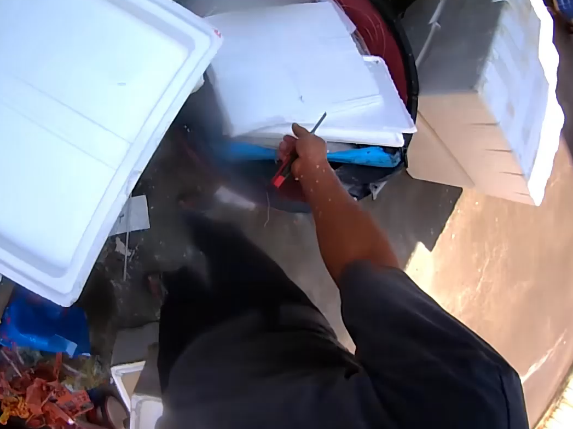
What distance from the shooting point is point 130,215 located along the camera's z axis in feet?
3.78

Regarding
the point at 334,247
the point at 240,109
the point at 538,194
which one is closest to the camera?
the point at 334,247

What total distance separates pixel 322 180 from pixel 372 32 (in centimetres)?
64.5

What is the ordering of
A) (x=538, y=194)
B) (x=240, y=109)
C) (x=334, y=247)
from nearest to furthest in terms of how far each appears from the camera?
(x=334, y=247)
(x=240, y=109)
(x=538, y=194)

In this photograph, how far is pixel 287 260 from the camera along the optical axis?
1.30m

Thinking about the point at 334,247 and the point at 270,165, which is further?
the point at 270,165

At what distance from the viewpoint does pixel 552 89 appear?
92.4 centimetres

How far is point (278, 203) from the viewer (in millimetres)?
813

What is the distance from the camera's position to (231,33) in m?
0.72

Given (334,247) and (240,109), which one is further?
(240,109)

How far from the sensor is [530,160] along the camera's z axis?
0.90 metres

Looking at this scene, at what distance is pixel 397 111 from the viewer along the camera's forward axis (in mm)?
811

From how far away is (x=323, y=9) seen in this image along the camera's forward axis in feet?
2.66

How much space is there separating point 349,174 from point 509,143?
528mm

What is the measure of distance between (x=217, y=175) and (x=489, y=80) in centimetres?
78.1

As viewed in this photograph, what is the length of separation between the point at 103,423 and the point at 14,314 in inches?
35.82

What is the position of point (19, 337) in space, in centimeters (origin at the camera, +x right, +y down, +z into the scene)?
(-49.9, 24.3, 45.7)

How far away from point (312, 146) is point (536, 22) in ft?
4.41

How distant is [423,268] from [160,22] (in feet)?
5.90

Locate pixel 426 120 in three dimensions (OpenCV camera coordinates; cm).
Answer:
(46.0, -29.7, 99.0)

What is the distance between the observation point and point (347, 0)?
88.7cm

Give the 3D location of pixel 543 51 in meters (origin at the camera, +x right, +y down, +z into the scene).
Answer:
(1.115, -0.665, 0.974)
